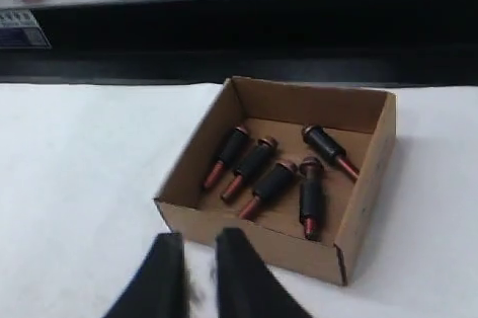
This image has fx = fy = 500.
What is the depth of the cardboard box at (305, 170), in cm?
42.2
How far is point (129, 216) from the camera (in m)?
0.47
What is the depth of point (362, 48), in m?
0.56
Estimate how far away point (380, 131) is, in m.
0.39
